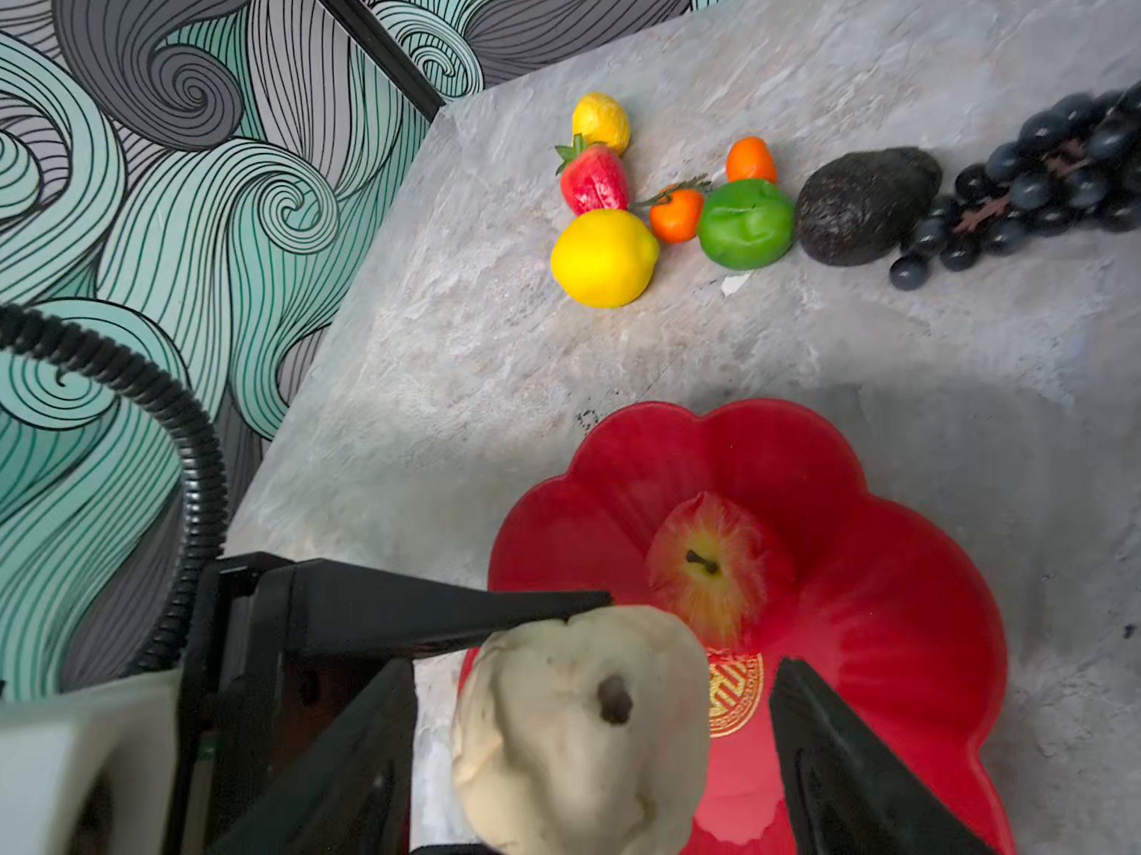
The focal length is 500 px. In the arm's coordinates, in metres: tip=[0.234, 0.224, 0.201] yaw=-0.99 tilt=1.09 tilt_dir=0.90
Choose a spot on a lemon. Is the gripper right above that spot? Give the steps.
Lemon: pixel (608, 250)
Going straight down, the gripper lands at: (634, 692)
Gap right in the picture ≈ -0.065 m
Gap up in the picture ≈ 0.267 m
Picture right, in the arm's axes = (cos(yaw), sin(yaw)) = (cos(-0.99), sin(-0.99)) = (0.549, -0.836)
Picture up, in the arm's axes = (-sin(yaw), cos(yaw)) = (0.836, 0.549)
Move = gap right * picture right + gap up * picture up = -0.065 * (0.549, -0.836) + 0.267 * (0.836, 0.549) = (0.188, 0.201) m
New position = tip + move = (0.234, 0.224) + (0.188, 0.201) = (0.422, 0.425) m
Distance to move = sqrt(0.188^2 + 0.201^2) = 0.275 m
Lined up (within 0.02 m)? 0.275 >= 0.02, so no
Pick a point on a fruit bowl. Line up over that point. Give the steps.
Fruit bowl: pixel (877, 601)
Going straight down, the gripper lands at: (634, 692)
Gap right in the picture ≈ 0.044 m
Gap up in the picture ≈ 0.037 m
Picture right, in the arm's axes = (cos(yaw), sin(yaw)) = (cos(-0.99), sin(-0.99)) = (0.549, -0.836)
Picture up, in the arm's axes = (-sin(yaw), cos(yaw)) = (0.836, 0.549)
Move = gap right * picture right + gap up * picture up = 0.044 * (0.549, -0.836) + 0.037 * (0.836, 0.549) = (0.055, -0.016) m
New position = tip + move = (0.234, 0.224) + (0.055, -0.016) = (0.289, 0.208) m
Distance to move = sqrt(0.055^2 + (-0.016)^2) = 0.057 m
Lined up to begin with (within 0.02 m)? 0.057 >= 0.02, so no
